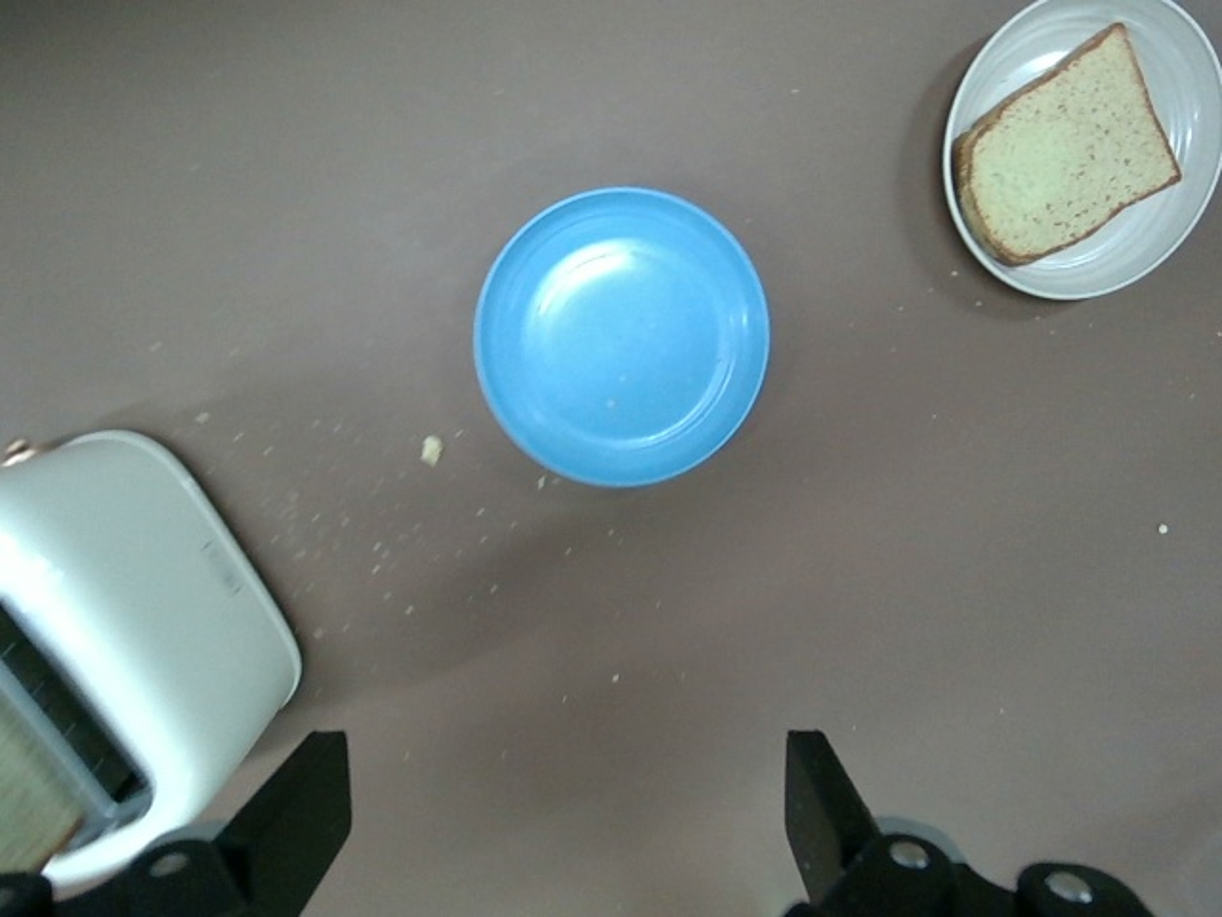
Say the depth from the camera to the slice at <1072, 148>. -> 49.2 cm, roughly.
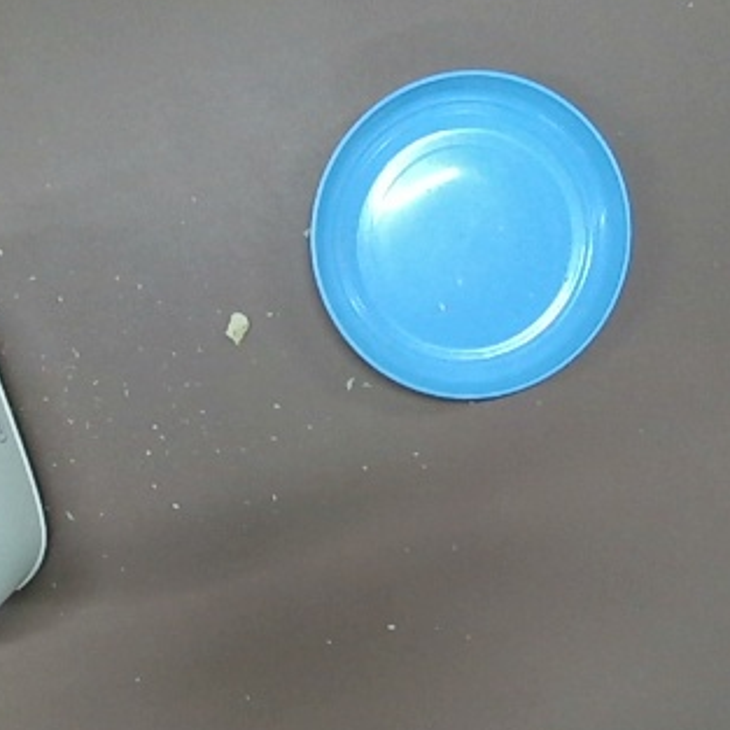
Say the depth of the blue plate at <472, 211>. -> 56.7 cm, roughly.
